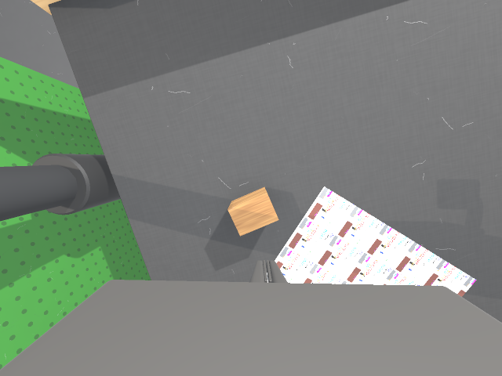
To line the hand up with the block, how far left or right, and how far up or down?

Left: 1.0 centimetres and up: 0.9 centimetres.

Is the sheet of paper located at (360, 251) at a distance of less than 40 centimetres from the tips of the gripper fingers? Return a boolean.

True

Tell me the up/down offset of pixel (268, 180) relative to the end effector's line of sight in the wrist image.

Up: 4.5 centimetres.

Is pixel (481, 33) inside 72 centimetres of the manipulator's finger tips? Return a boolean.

True

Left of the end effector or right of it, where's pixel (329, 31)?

Right.

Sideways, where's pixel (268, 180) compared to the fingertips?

Right: 1.4 centimetres.

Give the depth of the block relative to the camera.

25.1 centimetres.

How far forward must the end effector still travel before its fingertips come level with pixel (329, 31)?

16.0 centimetres.

